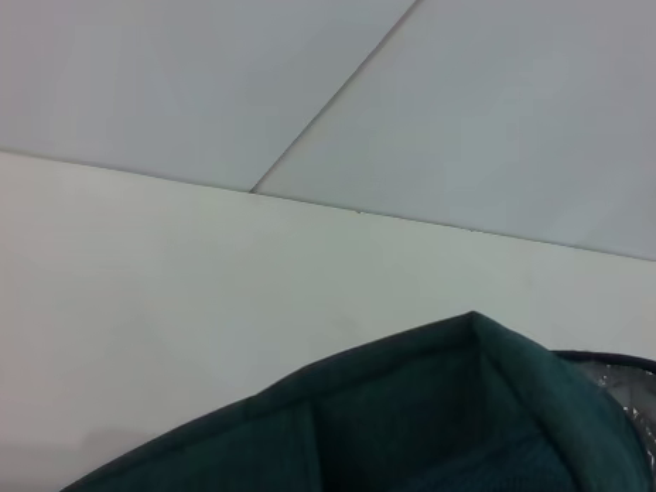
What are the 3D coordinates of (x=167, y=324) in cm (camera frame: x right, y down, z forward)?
(-7.7, 3.8, 41.2)

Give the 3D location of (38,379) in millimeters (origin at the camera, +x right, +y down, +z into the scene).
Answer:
(-118, 54, 349)

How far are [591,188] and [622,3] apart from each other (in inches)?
8.50

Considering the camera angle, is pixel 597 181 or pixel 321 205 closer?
pixel 321 205

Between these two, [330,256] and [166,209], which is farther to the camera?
[330,256]

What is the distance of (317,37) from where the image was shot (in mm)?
426

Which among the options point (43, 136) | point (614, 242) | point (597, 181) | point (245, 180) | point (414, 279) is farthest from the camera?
point (614, 242)

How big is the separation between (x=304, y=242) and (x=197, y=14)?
17.7 cm

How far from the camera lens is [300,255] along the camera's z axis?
51.5 cm

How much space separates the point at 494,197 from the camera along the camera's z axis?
0.638 meters

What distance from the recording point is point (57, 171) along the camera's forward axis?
428 millimetres

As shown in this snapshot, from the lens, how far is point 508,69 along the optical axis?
509mm

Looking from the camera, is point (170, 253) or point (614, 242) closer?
point (170, 253)

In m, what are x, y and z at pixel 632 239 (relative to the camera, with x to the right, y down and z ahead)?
(0.284, -0.006, 0.813)

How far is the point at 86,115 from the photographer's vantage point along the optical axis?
0.413m

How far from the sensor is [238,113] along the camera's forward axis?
1.481 ft

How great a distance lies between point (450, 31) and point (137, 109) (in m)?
0.168

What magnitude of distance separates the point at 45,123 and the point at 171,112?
0.199 ft

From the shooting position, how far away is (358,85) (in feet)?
1.538

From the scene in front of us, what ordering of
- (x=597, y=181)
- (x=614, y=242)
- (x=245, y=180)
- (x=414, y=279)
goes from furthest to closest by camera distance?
(x=614, y=242) > (x=597, y=181) > (x=414, y=279) > (x=245, y=180)

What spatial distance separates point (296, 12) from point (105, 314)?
16.5 cm

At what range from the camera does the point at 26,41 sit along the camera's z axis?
1.194 feet

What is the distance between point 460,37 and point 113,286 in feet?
0.734
